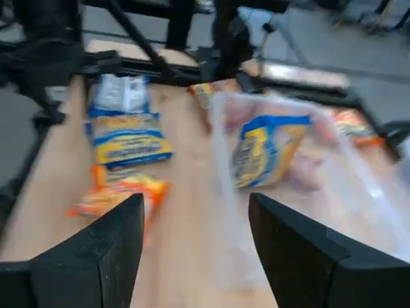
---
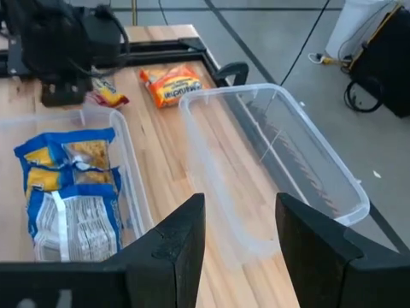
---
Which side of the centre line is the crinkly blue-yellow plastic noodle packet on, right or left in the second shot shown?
left
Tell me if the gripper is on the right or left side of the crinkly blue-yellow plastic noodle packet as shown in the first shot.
left
